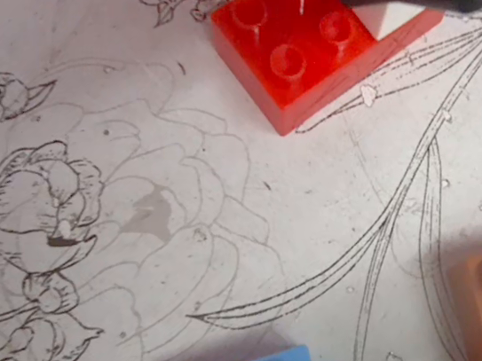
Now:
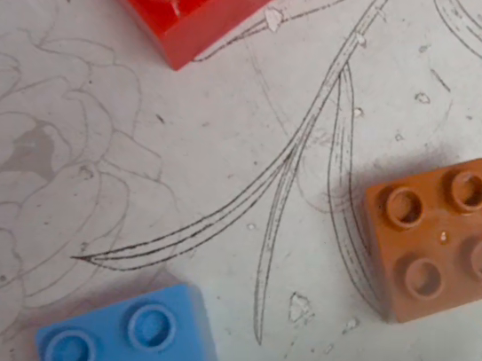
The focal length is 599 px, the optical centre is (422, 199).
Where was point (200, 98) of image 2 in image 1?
[303, 167]
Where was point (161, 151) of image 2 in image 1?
[269, 216]
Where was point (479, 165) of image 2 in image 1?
out of view
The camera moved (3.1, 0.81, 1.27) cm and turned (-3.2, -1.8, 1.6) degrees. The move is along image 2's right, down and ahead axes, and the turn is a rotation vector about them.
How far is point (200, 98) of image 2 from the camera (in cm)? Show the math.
In image 1: (303, 167)
Lens distortion: small, but non-square pixels can throw off triangulation
Depth ≈ 16.3 cm
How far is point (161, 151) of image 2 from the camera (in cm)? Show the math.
In image 1: (269, 216)
Lens distortion: small
Without the rotation = (269, 216) rotated by (3.2, 1.8, -1.6) degrees = (289, 187)
Parallax in x = 289 − 161 = 128 px
Pixels from centre = 289 − 422 = -133 px
Depth = (focal length × move right − pixels from centre × move ahead) / parallax = (599 × 3.1 − (-133) × 1.27) / 128 = (1856.9 − (-168.91)) / 128 = 2025.81 / 128 = 15.8 cm
